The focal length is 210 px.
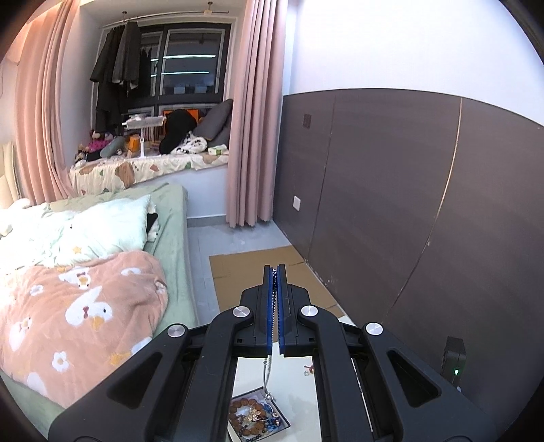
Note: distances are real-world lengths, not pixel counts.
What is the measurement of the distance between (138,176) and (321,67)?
161.9 centimetres

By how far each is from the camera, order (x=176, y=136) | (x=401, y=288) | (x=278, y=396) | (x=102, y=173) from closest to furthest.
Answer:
(x=278, y=396)
(x=401, y=288)
(x=102, y=173)
(x=176, y=136)

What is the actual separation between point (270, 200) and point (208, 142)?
779 millimetres

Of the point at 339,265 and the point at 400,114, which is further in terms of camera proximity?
the point at 339,265

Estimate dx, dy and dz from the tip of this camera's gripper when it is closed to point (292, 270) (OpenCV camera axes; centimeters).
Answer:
(14.1, 33.6, 131.1)

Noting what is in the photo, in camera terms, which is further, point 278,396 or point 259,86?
point 259,86

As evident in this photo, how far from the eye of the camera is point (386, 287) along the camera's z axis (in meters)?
0.828

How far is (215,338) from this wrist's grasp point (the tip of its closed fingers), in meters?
0.070

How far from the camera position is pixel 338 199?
113.9cm

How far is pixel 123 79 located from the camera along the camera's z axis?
1261mm

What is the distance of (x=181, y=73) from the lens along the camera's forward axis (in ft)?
6.244

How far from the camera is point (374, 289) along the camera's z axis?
2.970 ft

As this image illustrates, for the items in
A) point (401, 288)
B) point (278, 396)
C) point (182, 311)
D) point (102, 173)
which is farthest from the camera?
point (102, 173)

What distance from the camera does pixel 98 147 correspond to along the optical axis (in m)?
1.575

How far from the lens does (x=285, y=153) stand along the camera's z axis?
1.683 meters

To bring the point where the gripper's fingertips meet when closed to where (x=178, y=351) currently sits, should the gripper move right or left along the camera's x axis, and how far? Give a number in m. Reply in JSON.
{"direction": "left", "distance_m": 0.032}

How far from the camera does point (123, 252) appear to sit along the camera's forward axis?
0.655 meters

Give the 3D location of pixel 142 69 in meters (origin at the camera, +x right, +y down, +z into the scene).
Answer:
(-1.566, -1.797, 1.683)

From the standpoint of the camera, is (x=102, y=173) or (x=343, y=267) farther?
(x=102, y=173)

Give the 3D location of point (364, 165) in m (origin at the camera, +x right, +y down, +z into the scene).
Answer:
(0.446, -0.254, 0.916)

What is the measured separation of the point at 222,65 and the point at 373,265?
2.618 metres

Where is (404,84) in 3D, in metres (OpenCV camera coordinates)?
(0.576, -0.584, 0.637)

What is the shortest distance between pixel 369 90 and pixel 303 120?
25.46 inches

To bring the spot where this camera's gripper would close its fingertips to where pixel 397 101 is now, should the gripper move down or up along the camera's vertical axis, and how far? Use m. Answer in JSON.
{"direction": "up", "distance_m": 0.523}

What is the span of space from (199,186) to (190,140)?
48.8 cm

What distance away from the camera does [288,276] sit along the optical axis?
4.567 ft

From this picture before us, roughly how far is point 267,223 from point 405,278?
4.744ft
